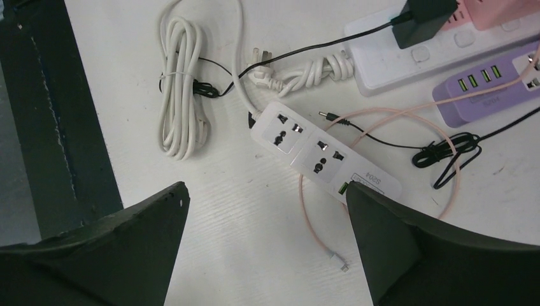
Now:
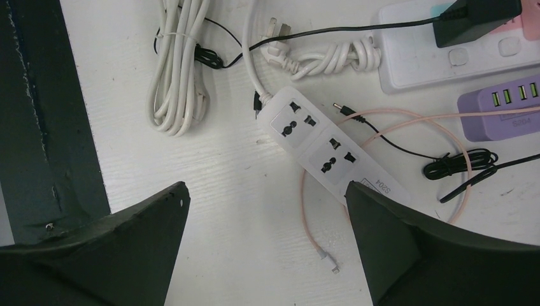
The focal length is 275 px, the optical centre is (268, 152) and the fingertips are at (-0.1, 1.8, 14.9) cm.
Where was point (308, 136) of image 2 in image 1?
[297, 141]
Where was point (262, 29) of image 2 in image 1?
[247, 58]
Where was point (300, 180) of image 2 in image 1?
[299, 185]
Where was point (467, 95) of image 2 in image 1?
[438, 86]
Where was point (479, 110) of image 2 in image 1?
[449, 97]
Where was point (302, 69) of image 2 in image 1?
[286, 86]
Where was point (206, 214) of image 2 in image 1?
[217, 229]
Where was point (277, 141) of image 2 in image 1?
[272, 152]
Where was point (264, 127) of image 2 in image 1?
[258, 140]
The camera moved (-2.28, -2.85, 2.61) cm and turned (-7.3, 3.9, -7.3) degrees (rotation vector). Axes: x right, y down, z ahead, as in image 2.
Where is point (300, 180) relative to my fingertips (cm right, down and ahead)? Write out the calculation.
Same point in image 1: (299, 185)
Lens distortion: small
With the camera's turn undone = (299, 185) rotated by (7.3, -3.9, 7.3) degrees = (278, 152)
Disparity in y = 152 - 180 = -28 px
Pixels from centre = 152 - 152 = 0 px
Depth = (focal length * move down - pixels from centre * move ahead) / disparity = (275 * (-2.85) - 0 * 2.61) / (-28) = (-783.75 - 0) / (-28) = -783.75 / (-28) = 28.0 cm
Right of the camera = (x - centre x) * depth / focal length = (300 - 268) * 28.0 / 275 = 3.3 cm
Down from the camera = (y - centre y) * depth / focal length = (180 - 152) * 28.0 / 275 = 2.9 cm
From the fingertips = (right, down, depth) - fingertips = (3.3, 2.9, 28.0) - (-0.1, 1.8, 14.9) = (3.4, 1.1, 13.1) cm
Between the fingers? no
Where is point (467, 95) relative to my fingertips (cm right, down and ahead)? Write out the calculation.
Same point in image 1: (438, 86)
Lens distortion: small
With the camera's turn undone = (438, 86) rotated by (7.3, -3.9, 7.3) degrees = (427, 72)
Disparity in x = 427 - 467 = -40 px
Pixels from centre = 427 - 268 = 159 px
Depth = (focal length * move right - pixels from centre * move ahead) / disparity = (275 * (-2.28) - 159 * 2.61) / (-40) = (-627 - 414.99) / (-40) = -1041.99 / (-40) = 26.0 cm
Right of the camera ≈ 19.1 cm
Down from the camera ≈ -5.4 cm
From the fingertips = (right, down, depth) - fingertips = (19.1, -5.4, 26.0) - (-0.1, 1.8, 14.9) = (19.2, -7.2, 11.1) cm
Between the fingers? no
